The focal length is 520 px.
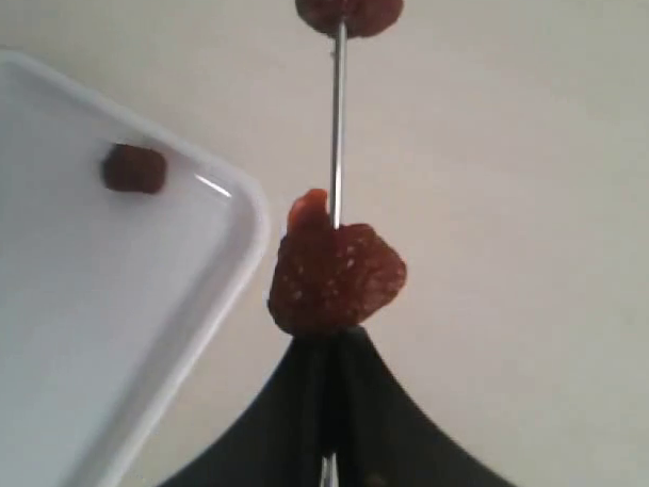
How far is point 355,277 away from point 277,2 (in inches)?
7.63

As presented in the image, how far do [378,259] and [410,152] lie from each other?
0.12 meters

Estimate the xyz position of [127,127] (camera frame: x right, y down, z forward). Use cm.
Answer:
(-8.9, -5.3, 23.7)

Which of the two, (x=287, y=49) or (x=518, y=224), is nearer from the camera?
(x=518, y=224)

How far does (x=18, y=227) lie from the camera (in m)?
0.23

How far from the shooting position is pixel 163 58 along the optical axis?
0.25m

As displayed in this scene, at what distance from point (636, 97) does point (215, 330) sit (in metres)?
0.19

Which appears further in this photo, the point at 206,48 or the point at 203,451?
the point at 206,48

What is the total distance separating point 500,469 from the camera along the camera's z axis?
185mm

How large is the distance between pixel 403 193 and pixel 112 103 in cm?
13.9

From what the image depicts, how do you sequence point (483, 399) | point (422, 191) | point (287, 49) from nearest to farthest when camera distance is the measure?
point (483, 399) < point (422, 191) < point (287, 49)

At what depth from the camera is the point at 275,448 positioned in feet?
0.24

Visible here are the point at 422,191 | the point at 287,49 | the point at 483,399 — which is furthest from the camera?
the point at 287,49

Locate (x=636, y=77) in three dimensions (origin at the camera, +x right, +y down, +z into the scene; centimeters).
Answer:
(12.8, -6.8, 21.3)

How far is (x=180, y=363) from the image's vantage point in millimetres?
204

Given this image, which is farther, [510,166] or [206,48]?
[206,48]

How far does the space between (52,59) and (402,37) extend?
6.75 inches

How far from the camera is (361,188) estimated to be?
218 mm

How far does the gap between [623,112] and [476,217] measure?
0.242 feet

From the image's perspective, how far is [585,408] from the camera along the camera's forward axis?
0.610ft

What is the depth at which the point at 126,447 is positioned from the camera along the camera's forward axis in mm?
199

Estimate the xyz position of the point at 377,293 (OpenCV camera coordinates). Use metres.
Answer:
(0.011, 0.010, 0.104)

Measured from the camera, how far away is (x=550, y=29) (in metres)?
0.22
